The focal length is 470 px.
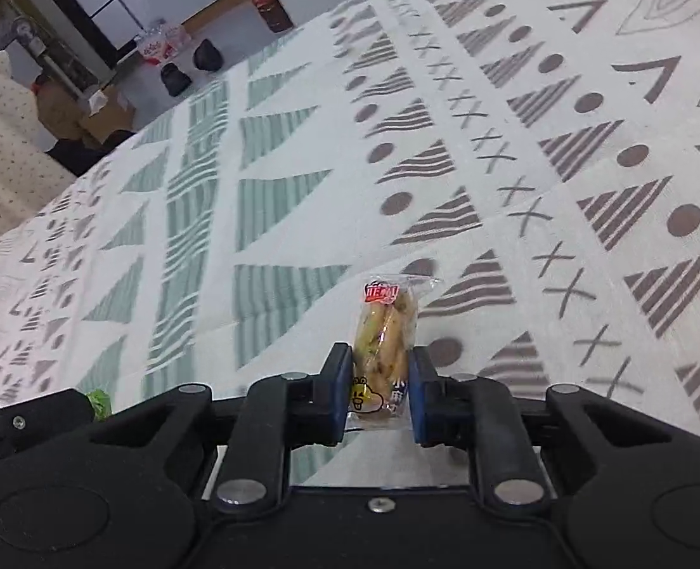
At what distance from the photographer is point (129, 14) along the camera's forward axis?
101.27 inches

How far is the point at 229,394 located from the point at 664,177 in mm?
238

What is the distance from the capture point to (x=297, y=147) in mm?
331

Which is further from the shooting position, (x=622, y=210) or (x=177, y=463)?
(x=622, y=210)

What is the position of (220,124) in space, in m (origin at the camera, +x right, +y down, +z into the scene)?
(-0.125, -0.149, 0.420)

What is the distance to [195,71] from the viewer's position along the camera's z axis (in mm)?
1867

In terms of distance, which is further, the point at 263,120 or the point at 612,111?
the point at 263,120

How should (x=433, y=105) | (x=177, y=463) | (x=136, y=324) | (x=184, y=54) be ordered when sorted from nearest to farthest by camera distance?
1. (x=177, y=463)
2. (x=433, y=105)
3. (x=136, y=324)
4. (x=184, y=54)

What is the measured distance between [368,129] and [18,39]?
3.154 metres

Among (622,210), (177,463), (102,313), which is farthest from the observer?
(102,313)

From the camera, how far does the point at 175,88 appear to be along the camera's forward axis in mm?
1811

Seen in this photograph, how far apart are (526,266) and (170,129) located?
433mm

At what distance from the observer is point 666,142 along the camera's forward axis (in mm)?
184

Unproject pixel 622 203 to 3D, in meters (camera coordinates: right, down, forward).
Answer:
(0.123, -0.035, 0.186)

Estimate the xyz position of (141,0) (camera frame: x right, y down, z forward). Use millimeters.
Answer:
(-1426, -1822, 2495)

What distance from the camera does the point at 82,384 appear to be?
312mm

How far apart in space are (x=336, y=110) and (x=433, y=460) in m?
0.255

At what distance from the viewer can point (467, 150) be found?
0.251 m

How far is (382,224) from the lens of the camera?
25.2 centimetres

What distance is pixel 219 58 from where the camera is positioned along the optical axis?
1762 mm

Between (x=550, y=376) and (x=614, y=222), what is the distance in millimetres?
76

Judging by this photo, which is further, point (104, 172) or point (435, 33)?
point (104, 172)
